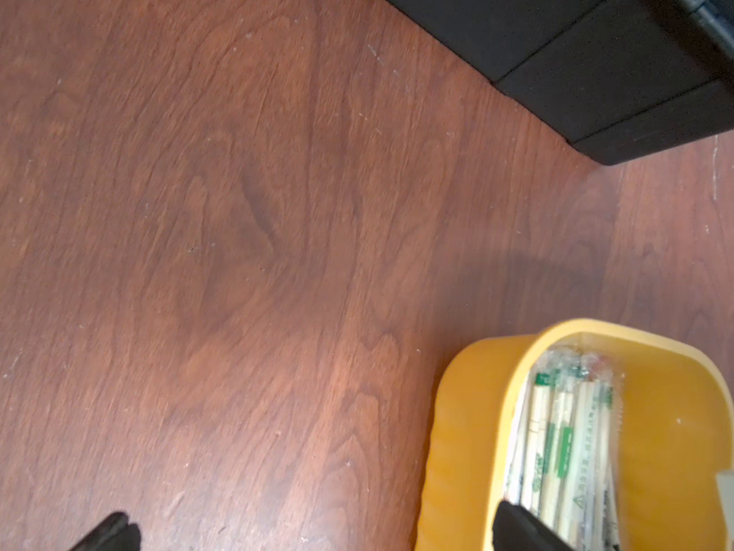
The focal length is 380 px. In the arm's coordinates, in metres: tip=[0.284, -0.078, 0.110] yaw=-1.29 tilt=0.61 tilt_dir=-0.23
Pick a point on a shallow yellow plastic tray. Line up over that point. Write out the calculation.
Shallow yellow plastic tray: pixel (677, 435)
Going straight down, the gripper lands at: (257, 419)
Offset right in the picture ≈ 0.242 m
Offset up in the picture ≈ -0.017 m
Picture right, in the arm's axes = (cos(yaw), sin(yaw)) = (cos(-1.29), sin(-1.29)) = (0.277, -0.961)
Picture up, in the arm's axes = (-sin(yaw), cos(yaw)) = (0.961, 0.277)
Move = offset right * picture right + offset up * picture up = 0.242 * (0.277, -0.961) + (-0.017) * (0.961, 0.277) = (0.051, -0.237) m
Goal = tip + move = (0.284, -0.078) + (0.051, -0.237) = (0.335, -0.315) m
Length of the move = sqrt(0.051^2 + (-0.237)^2) = 0.242 m
Lined up to begin with (within 0.02 m)? 0.242 >= 0.02, so no
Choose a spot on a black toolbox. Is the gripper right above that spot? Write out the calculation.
Black toolbox: pixel (651, 54)
Going straight down, the gripper lands at: (257, 419)
Offset right in the picture ≈ 0.172 m
Offset up in the picture ≈ 0.165 m
Picture right, in the arm's axes = (cos(yaw), sin(yaw)) = (cos(-1.29), sin(-1.29)) = (0.277, -0.961)
Picture up, in the arm's axes = (-sin(yaw), cos(yaw)) = (0.961, 0.277)
Move = offset right * picture right + offset up * picture up = 0.172 * (0.277, -0.961) + 0.165 * (0.961, 0.277) = (0.206, -0.120) m
Goal = tip + move = (0.284, -0.078) + (0.206, -0.120) = (0.490, -0.198) m
Length of the move = sqrt(0.206^2 + (-0.120)^2) = 0.238 m
Lined up (within 0.02 m)? 0.238 >= 0.02, so no
